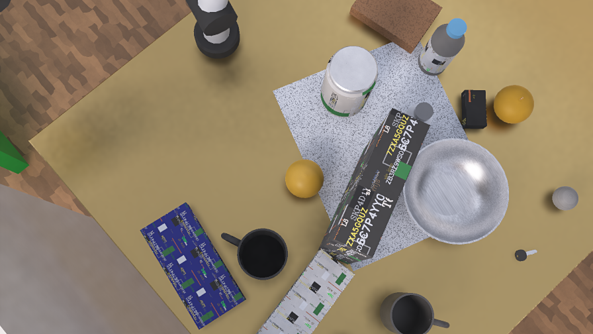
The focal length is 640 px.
Please tell me the depth of the bowl seen at (456,191) as seen from the camera. Answer in cm. -> 113.8cm
For the log: distance between the ball seen at (565,198) and the surface at (234,306)? Answer in cm. -> 59.7cm
what depth is the surface at (398,20) at
Answer in cm. -> 116.4cm
Distance of the box seen at (398,18) from the lens? Answer in cm. -> 116.4cm
Depth reading at the ball seen at (565,198)? Answer in cm. -> 110.7cm
Please verify whether the lens is less than 70cm from the surface at (306,291). True or false? -> false
